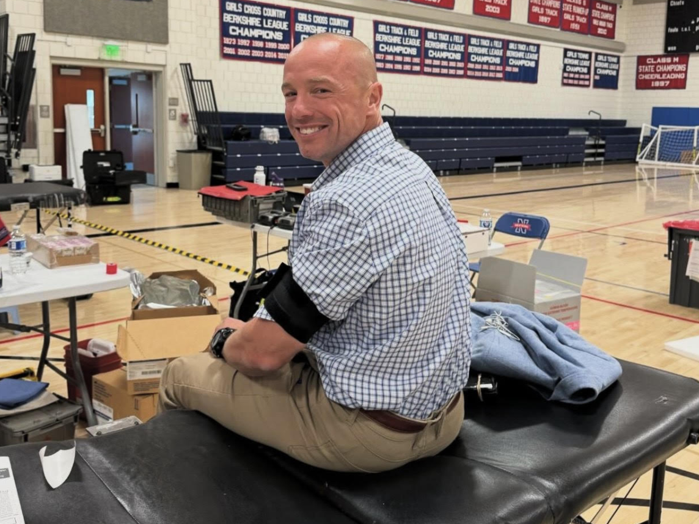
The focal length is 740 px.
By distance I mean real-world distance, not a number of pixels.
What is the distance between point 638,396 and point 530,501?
0.79 meters

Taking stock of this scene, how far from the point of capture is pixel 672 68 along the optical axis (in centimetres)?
2108

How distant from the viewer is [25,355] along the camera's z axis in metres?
4.24

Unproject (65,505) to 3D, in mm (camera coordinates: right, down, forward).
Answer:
(-620, 533, 1608)

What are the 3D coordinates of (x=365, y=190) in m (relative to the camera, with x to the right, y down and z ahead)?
(0.03, -0.16, 1.62)

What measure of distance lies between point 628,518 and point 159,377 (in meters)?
1.92

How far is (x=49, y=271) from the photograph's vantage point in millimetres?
3333

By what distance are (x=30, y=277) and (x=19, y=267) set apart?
0.10 metres

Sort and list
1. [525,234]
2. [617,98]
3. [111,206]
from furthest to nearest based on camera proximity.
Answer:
[617,98] → [111,206] → [525,234]

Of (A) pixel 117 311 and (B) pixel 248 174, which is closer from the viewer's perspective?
(A) pixel 117 311

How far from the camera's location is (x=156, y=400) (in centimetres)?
311

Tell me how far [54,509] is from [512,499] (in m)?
1.01

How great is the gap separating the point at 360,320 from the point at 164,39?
466 inches

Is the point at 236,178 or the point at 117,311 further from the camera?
the point at 236,178

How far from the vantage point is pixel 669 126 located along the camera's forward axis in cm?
2076

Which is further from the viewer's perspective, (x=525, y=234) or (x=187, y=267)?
(x=187, y=267)

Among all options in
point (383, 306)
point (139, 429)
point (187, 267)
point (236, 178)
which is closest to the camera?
point (383, 306)

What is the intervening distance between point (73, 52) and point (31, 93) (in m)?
1.10

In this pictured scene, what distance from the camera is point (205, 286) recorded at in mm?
3969

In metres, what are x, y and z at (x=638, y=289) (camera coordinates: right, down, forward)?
(2.46, 0.23, 6.29)

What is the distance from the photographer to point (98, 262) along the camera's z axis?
3.54m

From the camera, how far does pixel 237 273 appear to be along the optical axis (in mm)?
6409

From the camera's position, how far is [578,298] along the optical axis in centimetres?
426
